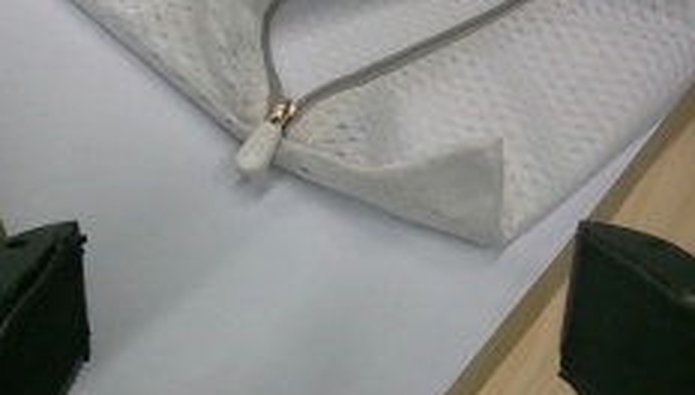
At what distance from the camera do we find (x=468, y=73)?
0.258m

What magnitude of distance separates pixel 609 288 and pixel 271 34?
0.615 ft

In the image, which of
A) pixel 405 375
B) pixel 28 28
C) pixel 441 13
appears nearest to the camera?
pixel 405 375

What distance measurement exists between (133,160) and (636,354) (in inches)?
6.53

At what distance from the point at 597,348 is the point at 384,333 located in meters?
0.100

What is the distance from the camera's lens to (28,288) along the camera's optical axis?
79 mm

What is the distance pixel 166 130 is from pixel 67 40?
0.195ft

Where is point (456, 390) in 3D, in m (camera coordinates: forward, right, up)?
(0.186, 0.030, -0.055)

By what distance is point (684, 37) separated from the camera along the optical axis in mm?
283

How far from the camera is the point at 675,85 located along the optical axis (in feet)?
0.889

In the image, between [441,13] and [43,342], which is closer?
[43,342]

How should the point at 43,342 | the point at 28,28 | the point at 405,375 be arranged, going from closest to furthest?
the point at 43,342 → the point at 405,375 → the point at 28,28

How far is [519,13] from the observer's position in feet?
0.943

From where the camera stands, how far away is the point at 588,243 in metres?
0.093

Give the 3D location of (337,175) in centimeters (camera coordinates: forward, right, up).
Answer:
(20.9, -0.4, 0.7)

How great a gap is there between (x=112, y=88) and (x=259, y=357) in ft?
0.372

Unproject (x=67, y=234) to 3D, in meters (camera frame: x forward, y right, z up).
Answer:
(0.092, -0.042, -0.006)

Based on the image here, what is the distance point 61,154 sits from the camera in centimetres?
20.3

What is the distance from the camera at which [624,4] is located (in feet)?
0.985

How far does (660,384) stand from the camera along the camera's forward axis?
0.080 metres

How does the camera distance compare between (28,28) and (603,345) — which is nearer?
(603,345)

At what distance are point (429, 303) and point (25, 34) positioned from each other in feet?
0.578
